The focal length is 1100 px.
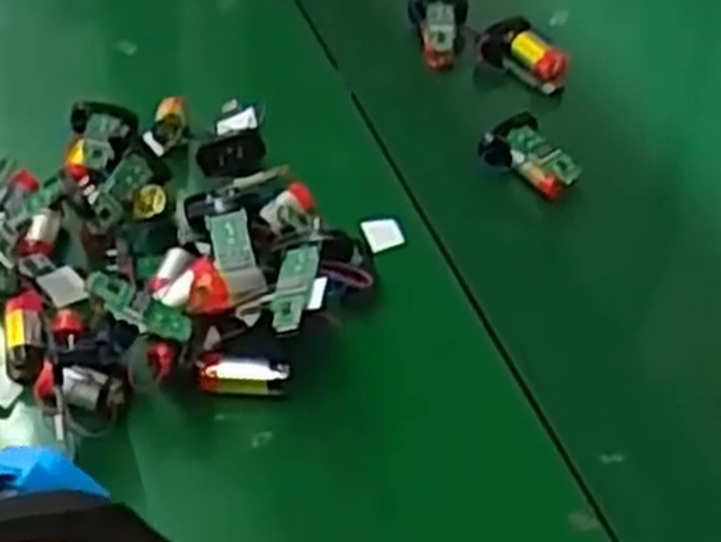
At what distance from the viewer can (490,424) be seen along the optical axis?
20.04 inches

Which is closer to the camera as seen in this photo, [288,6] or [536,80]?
[536,80]

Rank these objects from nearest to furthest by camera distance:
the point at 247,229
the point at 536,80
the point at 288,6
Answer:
the point at 247,229, the point at 536,80, the point at 288,6

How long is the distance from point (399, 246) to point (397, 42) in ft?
0.588

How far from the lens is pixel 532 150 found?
537 millimetres

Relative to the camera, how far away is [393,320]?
1.589ft

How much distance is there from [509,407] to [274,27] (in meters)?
0.279

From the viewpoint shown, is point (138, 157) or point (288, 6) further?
point (288, 6)

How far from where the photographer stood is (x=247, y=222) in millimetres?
467

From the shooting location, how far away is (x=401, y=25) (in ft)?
2.138

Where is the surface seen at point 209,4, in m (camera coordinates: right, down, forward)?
(-0.092, -0.161, 0.672)

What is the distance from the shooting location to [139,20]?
63.9cm

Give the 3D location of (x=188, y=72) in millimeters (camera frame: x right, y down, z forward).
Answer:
(-97, -111, 618)

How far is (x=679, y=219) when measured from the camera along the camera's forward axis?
53.8cm

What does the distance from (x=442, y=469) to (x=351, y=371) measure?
0.071 meters

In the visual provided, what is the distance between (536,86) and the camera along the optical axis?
60.6 centimetres

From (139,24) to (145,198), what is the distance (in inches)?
7.65

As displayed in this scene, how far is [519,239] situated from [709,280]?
9.1 cm

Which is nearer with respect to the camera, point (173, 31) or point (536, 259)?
point (536, 259)

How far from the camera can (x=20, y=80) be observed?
1.998 feet

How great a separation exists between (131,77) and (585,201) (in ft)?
0.845

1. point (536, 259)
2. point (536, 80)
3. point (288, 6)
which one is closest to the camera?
point (536, 259)

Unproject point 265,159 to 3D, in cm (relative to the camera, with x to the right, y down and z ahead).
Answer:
(-4.6, -5.3, 52.9)
